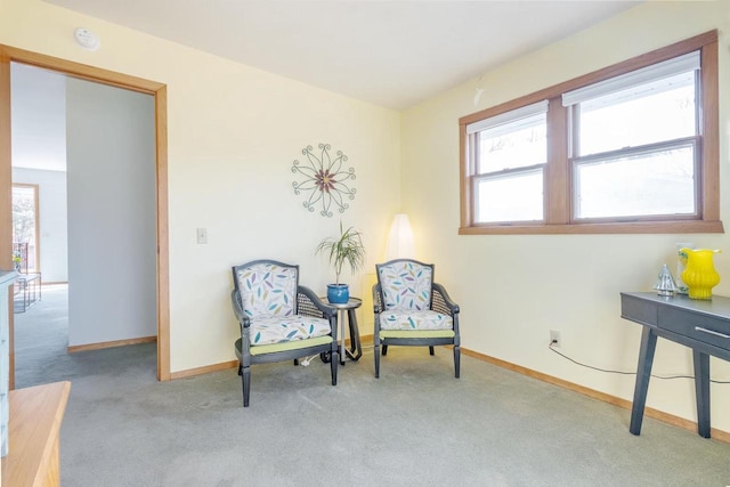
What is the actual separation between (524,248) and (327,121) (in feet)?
7.20

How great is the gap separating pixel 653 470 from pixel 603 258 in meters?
1.24

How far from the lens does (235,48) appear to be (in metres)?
2.78

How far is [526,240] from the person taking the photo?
2.87 meters

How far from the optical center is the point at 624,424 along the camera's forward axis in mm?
2080

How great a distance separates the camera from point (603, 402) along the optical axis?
7.80ft

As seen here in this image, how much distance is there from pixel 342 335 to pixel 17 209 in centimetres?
868

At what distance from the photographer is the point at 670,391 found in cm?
213

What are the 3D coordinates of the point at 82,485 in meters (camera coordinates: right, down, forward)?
(-1.23, 1.05, 1.55)

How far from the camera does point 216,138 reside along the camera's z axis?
2.93m

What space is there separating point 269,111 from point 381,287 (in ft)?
6.21

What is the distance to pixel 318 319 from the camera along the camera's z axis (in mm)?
2678

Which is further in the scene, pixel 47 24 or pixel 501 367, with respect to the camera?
pixel 501 367

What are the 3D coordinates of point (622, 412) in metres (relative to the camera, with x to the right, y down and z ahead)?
(1.61, 1.06, 2.23)

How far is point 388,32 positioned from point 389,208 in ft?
6.11

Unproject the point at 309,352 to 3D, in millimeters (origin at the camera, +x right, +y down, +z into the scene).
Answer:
(-393, 777, 2525)

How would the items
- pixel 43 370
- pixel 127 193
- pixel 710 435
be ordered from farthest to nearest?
pixel 127 193, pixel 43 370, pixel 710 435

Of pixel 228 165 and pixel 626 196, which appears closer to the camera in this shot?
pixel 626 196

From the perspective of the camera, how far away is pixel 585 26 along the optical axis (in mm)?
2465

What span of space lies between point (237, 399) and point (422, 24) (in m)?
2.86

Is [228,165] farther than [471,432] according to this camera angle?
Yes

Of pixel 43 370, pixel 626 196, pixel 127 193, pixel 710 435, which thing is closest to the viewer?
pixel 710 435

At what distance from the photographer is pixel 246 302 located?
111 inches
